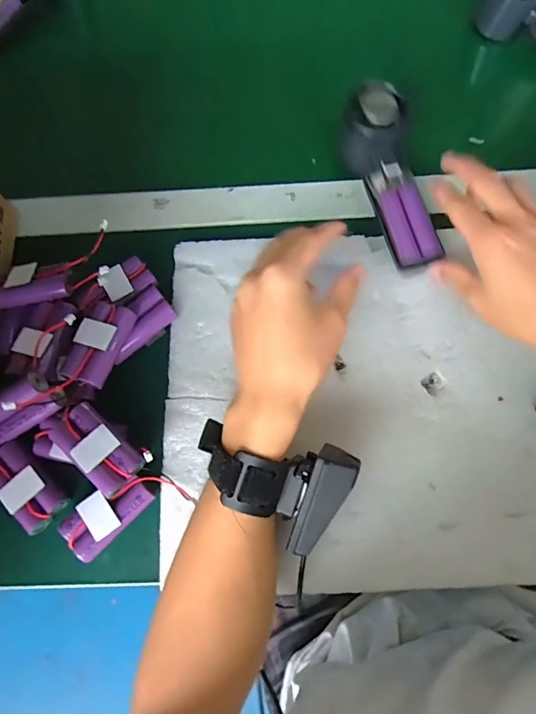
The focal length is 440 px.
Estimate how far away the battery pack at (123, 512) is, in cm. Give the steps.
Endpoints: (70, 551), (143, 483)
Physical span ≈ 7.4 cm
Span in pixels = √((143 - 70)² + (551 - 483)²) = 100 px
Distance from the camera = focal length · physical span / span in pixels = 440 · 7.4 / 100 = 32.6 cm
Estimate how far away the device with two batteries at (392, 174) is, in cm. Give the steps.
Endpoints: (363, 83), (411, 269)
Physical span ≈ 16.3 cm
Span in pixels = √((411 - 363)² + (269 - 83)²) = 192 px
Distance from the camera = focal length · physical span / span in pixels = 440 · 16.3 / 192 = 37.4 cm
